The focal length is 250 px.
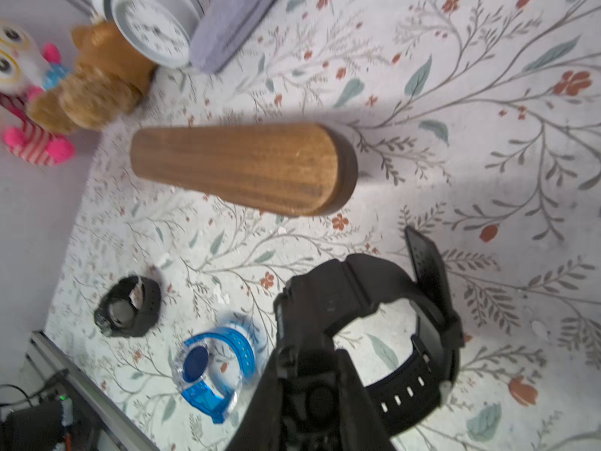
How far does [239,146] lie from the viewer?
0.168 m

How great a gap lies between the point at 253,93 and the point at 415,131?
21.0 cm

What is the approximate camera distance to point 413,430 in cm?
15.6

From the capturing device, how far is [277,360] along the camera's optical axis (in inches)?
3.16

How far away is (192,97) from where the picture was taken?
1.308 ft

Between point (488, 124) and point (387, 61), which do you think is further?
point (387, 61)

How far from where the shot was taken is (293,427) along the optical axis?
7.2 cm

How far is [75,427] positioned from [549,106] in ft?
2.032

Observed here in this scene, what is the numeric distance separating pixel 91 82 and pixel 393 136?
0.478m

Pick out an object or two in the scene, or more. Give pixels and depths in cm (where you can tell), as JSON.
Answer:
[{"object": "wooden stand", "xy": [240, 168], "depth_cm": 16.7}, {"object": "black watch", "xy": [373, 285]}]

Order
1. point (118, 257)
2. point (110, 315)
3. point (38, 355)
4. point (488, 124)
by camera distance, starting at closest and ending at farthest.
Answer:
point (488, 124), point (110, 315), point (118, 257), point (38, 355)

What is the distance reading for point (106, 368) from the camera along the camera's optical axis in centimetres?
38.2

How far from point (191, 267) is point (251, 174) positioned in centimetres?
20.2

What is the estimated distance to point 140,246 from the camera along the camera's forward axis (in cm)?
39.8

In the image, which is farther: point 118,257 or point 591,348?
point 118,257

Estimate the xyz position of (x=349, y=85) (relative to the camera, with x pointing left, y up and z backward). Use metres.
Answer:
(-0.047, 0.122, -0.232)

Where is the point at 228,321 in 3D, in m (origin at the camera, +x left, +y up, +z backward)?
(0.073, -0.092, -0.263)

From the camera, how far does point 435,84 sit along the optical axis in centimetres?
18.7
